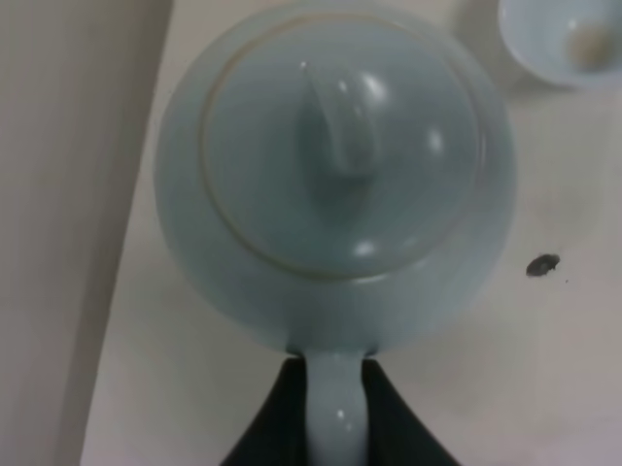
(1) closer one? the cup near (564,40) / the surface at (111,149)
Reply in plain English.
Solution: Between the surface at (111,149) and the cup near (564,40), the nearer to the camera turns out to be the cup near (564,40).
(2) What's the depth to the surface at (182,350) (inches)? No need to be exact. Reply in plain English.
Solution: Seen from the camera, the surface at (182,350) lies at a depth of 11 inches.
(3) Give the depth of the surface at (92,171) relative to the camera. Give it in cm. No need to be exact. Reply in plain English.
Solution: Relative to the camera, the surface at (92,171) sits at a depth of 31 centimeters.
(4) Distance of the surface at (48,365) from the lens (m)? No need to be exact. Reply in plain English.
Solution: Along the camera's viewing axis, the surface at (48,365) is 0.32 meters out.
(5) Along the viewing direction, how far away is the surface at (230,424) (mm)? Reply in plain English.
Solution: Seen from the camera, the surface at (230,424) lies at a depth of 269 millimeters.
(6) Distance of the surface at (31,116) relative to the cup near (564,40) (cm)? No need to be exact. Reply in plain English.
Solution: The 3D distance between the cup near (564,40) and the surface at (31,116) comes to 24 centimeters.
